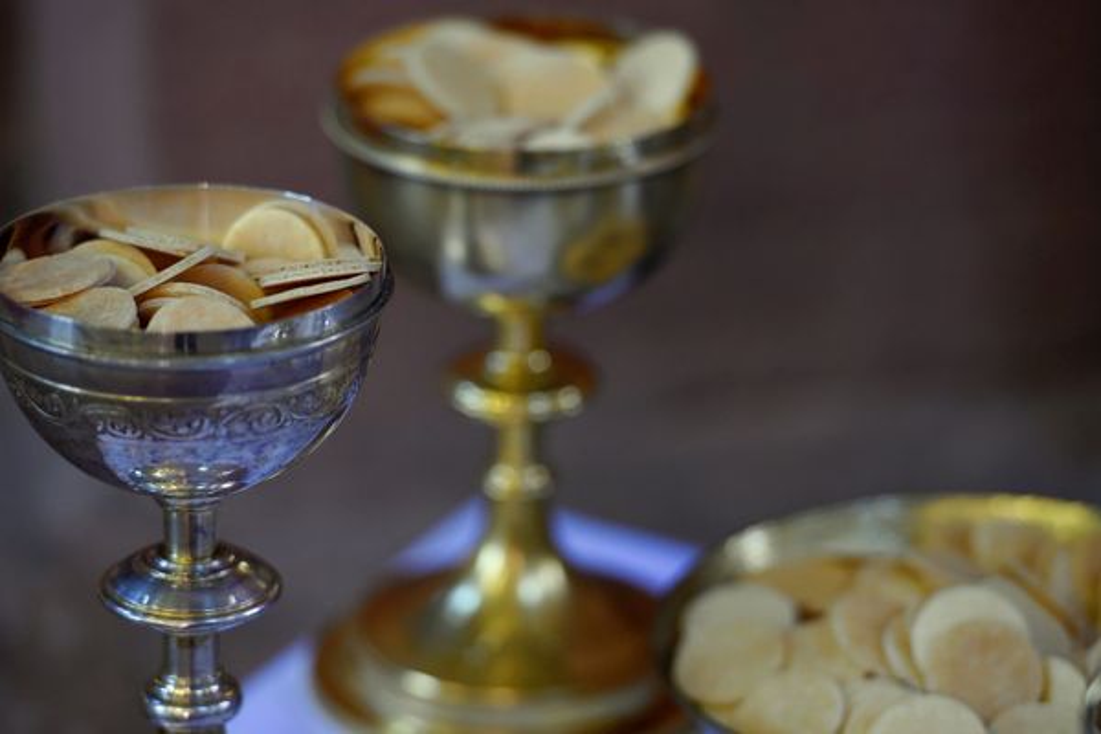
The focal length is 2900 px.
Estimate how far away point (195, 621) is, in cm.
66.0
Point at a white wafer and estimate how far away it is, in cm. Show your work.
Location: (167, 243)
Opposite edges: (98, 232), (243, 257)
Apparent size = √((243 − 98)² + (257 − 232)²) = 147 px
Physical size ≈ 3.4 cm
Distance = focal length × physical size / apparent size = 2900 × 3.4 / 147 = 67.1 cm
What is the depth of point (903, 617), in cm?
76.4
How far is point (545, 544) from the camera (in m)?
0.891
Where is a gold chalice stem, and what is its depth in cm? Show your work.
Location: (505, 588)
Opposite edges: (479, 731), (542, 309)
Apparent size = √((542 − 479)² + (731 − 309)²) = 427 px
Physical size ≈ 12.8 cm
Distance = focal length × physical size / apparent size = 2900 × 12.8 / 427 = 86.9 cm
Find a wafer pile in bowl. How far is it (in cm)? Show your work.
Location: (522, 81)
Opposite edges: (338, 81), (701, 85)
Apparent size = √((701 − 338)² + (85 − 81)²) = 363 px
Physical size ≈ 10.5 cm
Distance = focal length × physical size / apparent size = 2900 × 10.5 / 363 = 83.9 cm
